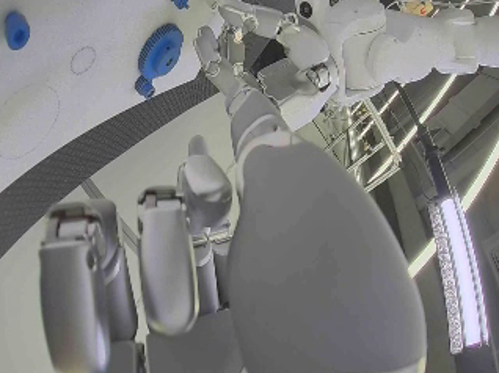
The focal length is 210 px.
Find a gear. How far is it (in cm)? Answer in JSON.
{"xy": [162, 50], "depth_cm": 20.8}
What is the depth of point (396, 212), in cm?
217.2
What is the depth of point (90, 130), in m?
0.208
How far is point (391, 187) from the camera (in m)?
2.375
